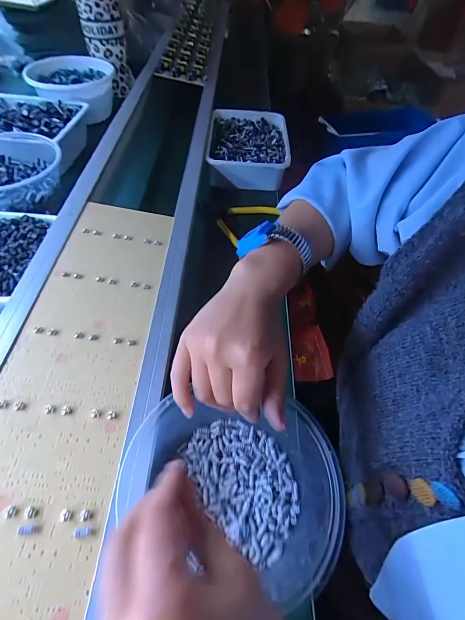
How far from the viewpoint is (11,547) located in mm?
201

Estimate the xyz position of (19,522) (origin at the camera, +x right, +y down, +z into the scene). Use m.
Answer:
(-0.138, 0.137, 0.208)

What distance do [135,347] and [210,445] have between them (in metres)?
0.11

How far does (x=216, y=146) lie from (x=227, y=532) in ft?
1.84

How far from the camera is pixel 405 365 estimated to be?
0.23 m

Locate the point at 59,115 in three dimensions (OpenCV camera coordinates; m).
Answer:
(-0.294, -0.330, 0.548)

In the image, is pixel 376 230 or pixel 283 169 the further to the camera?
pixel 283 169

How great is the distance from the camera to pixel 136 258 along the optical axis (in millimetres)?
363

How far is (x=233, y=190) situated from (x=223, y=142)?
95 mm

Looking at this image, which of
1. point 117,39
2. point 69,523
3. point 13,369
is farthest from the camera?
point 117,39

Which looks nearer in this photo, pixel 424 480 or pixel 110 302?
pixel 424 480

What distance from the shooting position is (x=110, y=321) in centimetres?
30.8

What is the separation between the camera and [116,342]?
29.6 cm

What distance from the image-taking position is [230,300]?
244 millimetres

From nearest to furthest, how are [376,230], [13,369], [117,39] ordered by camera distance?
[13,369] → [376,230] → [117,39]

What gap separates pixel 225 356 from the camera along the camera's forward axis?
212 mm

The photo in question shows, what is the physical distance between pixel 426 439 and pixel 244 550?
149 mm

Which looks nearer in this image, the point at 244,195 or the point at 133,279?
the point at 133,279

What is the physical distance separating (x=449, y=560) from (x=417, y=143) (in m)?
0.28

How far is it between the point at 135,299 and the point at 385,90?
173.3cm

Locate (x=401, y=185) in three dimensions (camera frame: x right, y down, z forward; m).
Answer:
(0.142, -0.104, 0.270)

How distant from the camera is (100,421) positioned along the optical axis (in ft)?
0.83

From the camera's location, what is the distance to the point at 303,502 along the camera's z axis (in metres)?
0.25
